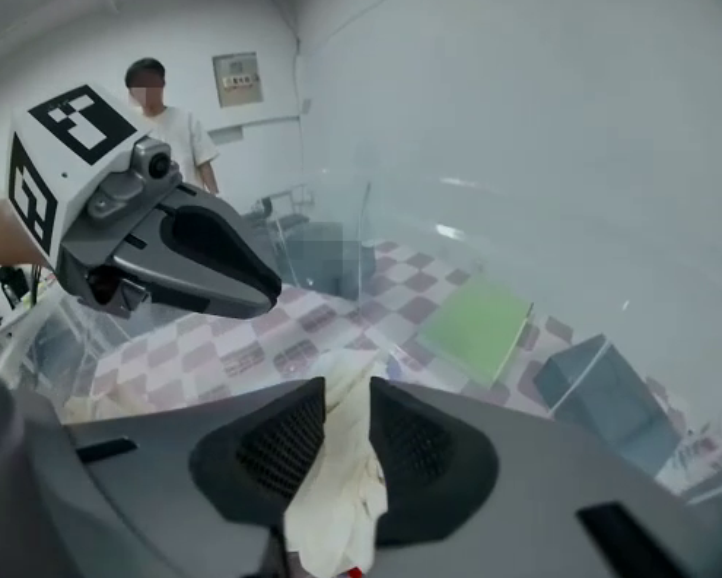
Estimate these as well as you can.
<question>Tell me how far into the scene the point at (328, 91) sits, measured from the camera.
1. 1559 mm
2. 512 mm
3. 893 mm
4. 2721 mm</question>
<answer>1</answer>
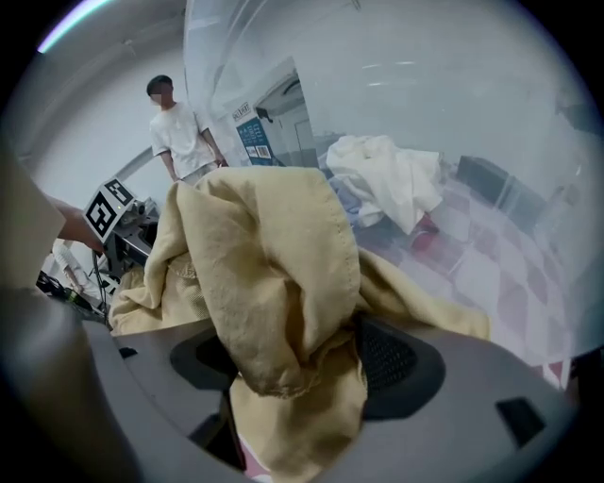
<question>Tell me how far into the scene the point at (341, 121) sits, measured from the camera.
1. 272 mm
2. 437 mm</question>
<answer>2</answer>
